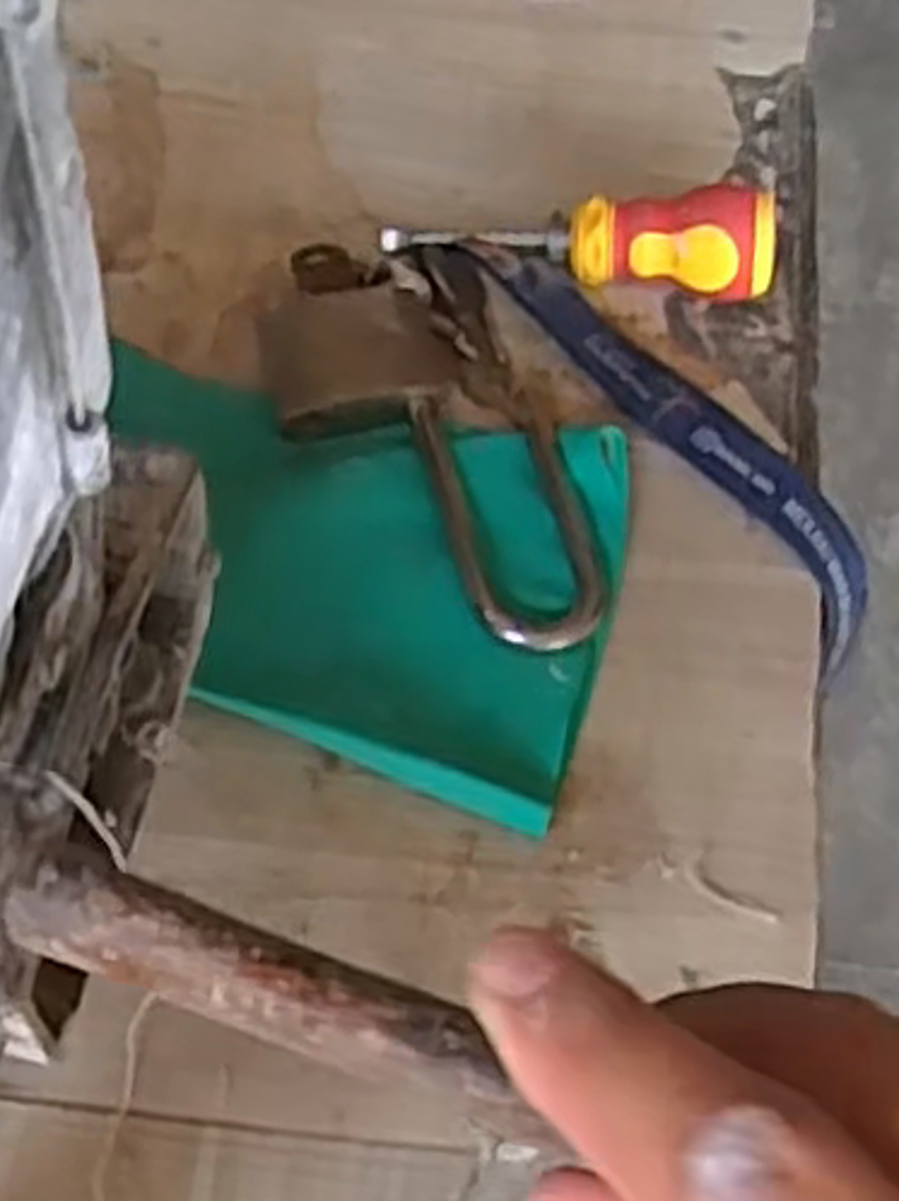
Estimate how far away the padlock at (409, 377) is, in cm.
45.9
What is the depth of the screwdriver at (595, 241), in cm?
48.6
